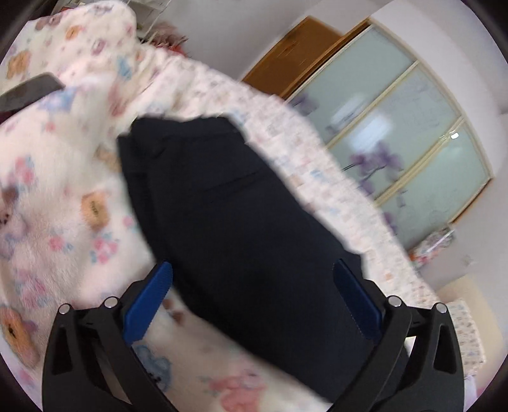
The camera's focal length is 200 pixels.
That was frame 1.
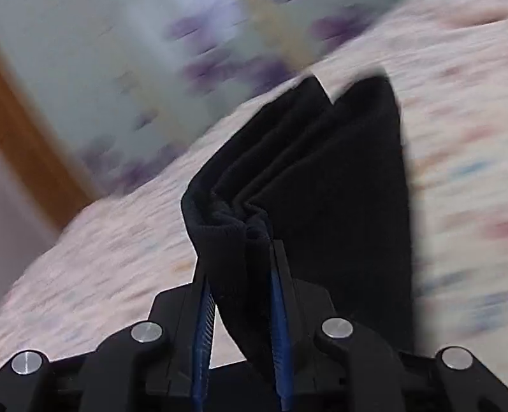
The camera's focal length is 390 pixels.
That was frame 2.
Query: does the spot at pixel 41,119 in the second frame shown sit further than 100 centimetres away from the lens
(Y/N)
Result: Y.
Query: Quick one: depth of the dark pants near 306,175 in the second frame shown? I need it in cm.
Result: 13.5 centimetres.
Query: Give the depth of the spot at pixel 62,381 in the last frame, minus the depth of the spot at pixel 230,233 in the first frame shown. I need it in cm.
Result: -7.2 centimetres.
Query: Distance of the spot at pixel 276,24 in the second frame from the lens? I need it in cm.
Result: 196.8 centimetres.
